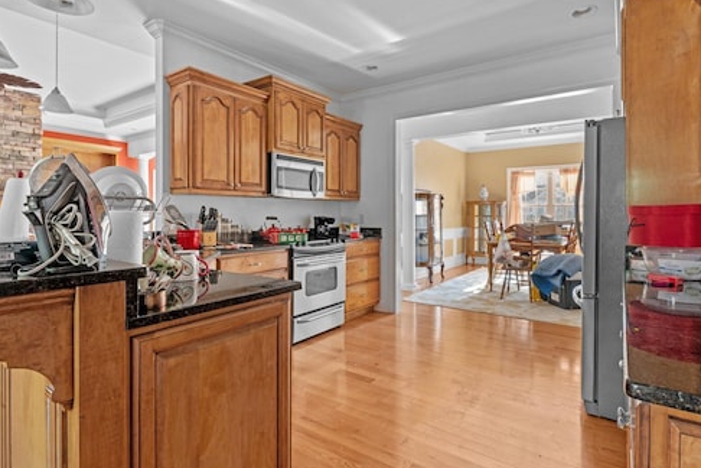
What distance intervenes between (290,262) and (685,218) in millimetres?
2871

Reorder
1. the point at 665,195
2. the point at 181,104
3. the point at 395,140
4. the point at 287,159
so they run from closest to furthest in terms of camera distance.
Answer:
the point at 665,195 < the point at 181,104 < the point at 287,159 < the point at 395,140

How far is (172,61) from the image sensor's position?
133 inches

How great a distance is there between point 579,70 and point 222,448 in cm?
403

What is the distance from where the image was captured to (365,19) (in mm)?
3227

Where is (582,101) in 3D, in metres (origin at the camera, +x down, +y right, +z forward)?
(-1.49, 2.61, 4.34)

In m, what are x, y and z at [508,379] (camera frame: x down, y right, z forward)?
(1.02, 1.12, 2.82)

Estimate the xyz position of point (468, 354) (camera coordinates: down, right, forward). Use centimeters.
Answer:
(99, 98, 332)

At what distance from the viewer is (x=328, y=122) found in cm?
450

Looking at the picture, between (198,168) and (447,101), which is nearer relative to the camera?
(198,168)

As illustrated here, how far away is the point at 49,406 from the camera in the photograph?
1081mm

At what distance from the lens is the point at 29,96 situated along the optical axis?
539cm

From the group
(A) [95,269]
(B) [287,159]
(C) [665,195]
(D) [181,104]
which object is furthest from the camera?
(B) [287,159]

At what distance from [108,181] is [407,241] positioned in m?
5.39

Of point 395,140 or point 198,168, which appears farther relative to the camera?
point 395,140

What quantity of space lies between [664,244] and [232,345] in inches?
76.6

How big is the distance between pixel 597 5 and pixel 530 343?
2.80 meters

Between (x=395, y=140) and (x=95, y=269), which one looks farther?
(x=395, y=140)

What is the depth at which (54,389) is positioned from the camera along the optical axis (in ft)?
3.22

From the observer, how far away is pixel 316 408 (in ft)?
8.14

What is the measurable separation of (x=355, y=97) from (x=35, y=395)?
4.57 meters

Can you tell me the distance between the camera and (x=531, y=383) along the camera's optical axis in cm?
276

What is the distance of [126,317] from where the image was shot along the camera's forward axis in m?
1.05
